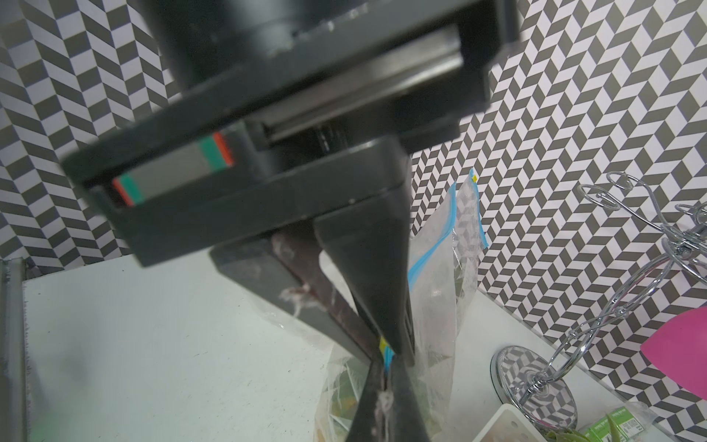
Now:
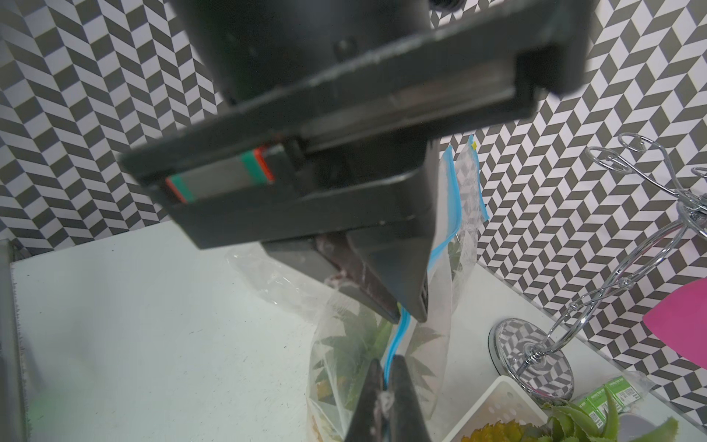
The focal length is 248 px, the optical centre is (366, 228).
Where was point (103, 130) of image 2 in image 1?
hidden
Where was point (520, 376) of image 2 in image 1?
[523, 406]
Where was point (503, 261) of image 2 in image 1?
[503, 288]
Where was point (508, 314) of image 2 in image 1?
[509, 341]
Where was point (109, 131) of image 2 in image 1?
hidden
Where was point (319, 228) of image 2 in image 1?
moved
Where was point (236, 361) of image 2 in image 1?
[241, 385]
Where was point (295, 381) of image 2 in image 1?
[300, 407]
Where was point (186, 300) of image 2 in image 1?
[192, 322]
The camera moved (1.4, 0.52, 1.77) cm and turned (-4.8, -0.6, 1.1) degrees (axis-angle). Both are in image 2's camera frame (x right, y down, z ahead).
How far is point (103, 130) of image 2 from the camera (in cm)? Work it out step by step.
Same point in image 1: hidden, so can't triangulate
Depth ~ 40.0 cm
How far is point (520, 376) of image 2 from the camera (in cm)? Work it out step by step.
Same point in image 1: (523, 406)
Lens distortion: small, but non-square pixels can throw off triangulation
Depth ~ 40.7 cm
